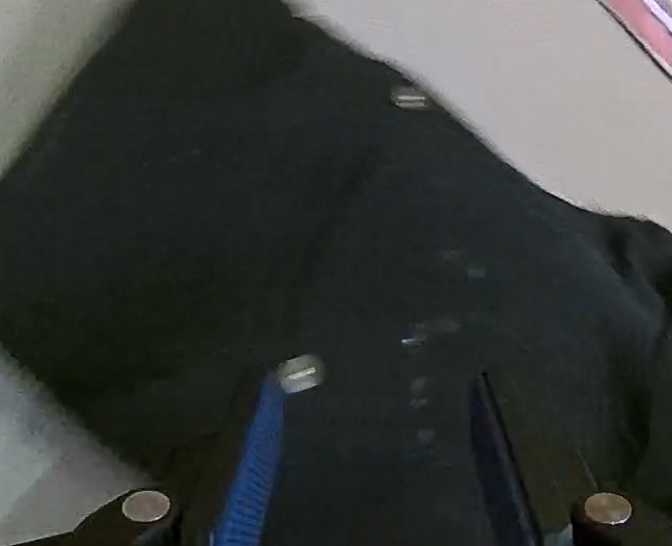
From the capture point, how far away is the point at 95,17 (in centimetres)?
24.5

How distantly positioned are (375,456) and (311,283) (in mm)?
63

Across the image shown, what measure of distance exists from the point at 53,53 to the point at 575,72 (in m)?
0.356

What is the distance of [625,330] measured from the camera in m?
0.297

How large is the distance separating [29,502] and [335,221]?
139 millimetres

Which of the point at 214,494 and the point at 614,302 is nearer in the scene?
the point at 214,494

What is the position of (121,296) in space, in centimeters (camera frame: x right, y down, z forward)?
(-6.5, 0.8, 18.7)

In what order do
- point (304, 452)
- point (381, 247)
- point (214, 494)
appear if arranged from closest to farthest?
point (214, 494), point (304, 452), point (381, 247)

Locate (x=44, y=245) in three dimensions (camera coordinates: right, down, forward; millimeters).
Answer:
(-89, -7, 181)

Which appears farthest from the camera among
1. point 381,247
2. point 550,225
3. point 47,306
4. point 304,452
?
point 550,225

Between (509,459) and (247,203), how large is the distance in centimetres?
13.9

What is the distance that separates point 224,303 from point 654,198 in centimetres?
35.8

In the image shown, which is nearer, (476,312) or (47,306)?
(47,306)

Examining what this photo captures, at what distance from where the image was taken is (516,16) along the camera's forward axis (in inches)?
16.22

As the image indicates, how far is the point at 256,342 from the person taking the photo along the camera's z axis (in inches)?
7.86

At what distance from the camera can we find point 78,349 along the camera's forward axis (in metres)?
0.179

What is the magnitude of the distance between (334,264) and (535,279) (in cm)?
10.0

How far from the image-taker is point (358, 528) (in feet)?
0.688

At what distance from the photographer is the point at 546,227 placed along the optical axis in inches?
10.86

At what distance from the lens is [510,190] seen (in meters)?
0.267

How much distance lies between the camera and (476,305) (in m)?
0.251

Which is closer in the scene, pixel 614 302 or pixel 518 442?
pixel 518 442

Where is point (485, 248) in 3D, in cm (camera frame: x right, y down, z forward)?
(6.1, -1.0, 25.6)
